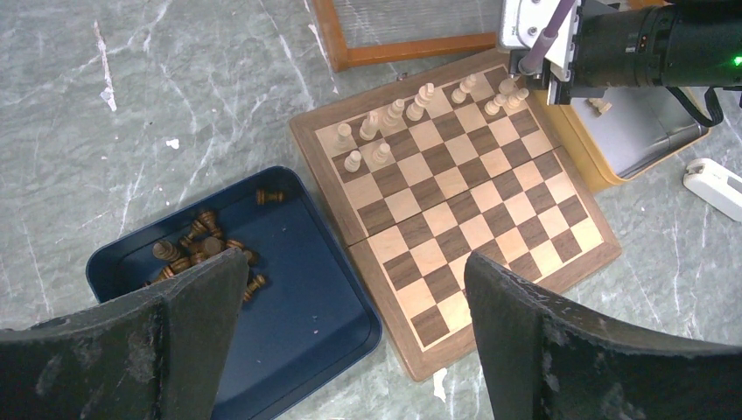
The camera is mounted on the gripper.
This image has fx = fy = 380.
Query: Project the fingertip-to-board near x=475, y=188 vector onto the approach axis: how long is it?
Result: 200 millimeters
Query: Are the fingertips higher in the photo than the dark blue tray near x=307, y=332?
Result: yes
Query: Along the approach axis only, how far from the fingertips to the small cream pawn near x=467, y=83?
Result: 282 millimeters
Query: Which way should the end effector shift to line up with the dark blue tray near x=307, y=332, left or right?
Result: left
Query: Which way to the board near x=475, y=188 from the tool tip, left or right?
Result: right
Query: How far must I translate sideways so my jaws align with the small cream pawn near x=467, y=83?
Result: 108 millimeters to the right
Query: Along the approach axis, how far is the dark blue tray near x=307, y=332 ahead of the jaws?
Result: 59 millimeters
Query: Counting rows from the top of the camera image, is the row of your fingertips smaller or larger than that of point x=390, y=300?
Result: smaller
